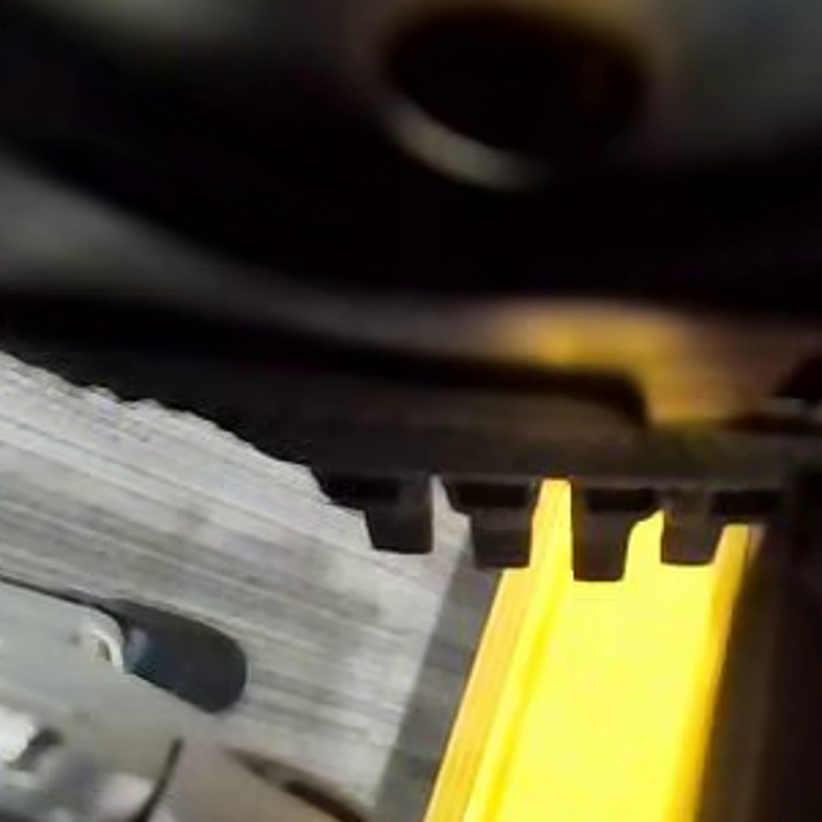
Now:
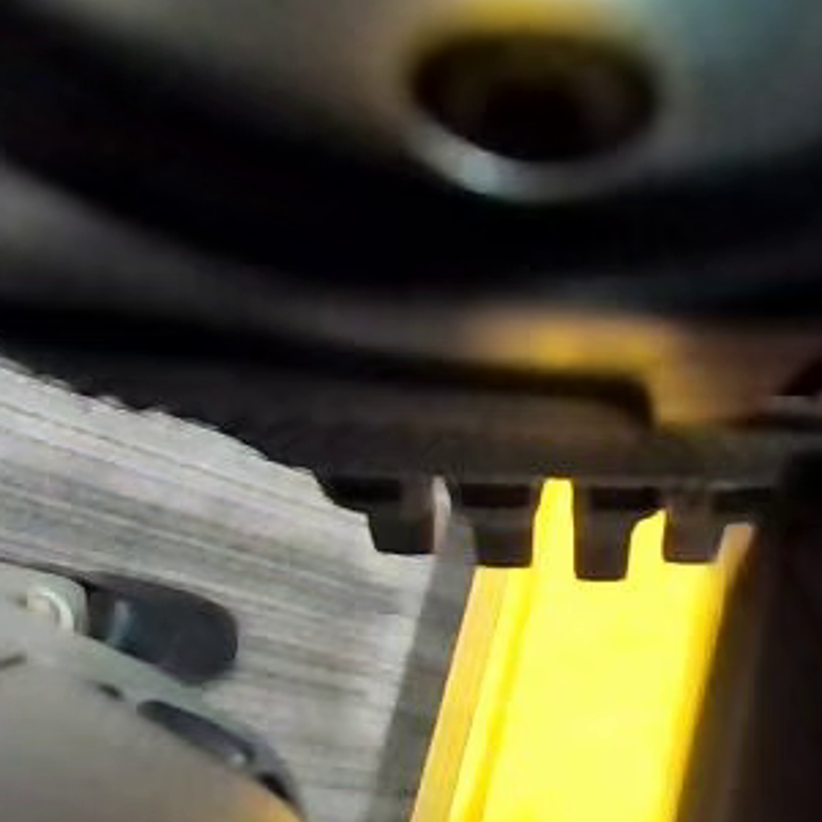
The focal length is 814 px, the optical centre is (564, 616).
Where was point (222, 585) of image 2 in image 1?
[236, 619]
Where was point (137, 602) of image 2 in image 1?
[152, 630]
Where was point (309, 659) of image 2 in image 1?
[315, 696]
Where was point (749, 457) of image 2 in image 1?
on the gripper
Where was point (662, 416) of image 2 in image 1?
on the gripper
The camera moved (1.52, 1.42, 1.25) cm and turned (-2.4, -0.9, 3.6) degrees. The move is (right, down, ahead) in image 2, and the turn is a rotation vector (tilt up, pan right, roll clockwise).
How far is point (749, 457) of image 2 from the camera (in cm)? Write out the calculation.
Match in image 1: it moves with the camera, so can't triangulate
Depth by eye ≈ 6.6 cm
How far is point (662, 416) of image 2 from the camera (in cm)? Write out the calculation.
Match in image 1: it moves with the camera, so can't triangulate
Depth by eye ≈ 6.1 cm
